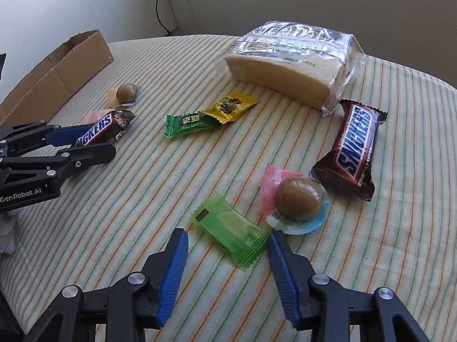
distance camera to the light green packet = 13 centimetres
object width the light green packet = 2 centimetres
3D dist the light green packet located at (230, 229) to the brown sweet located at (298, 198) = 4 centimetres
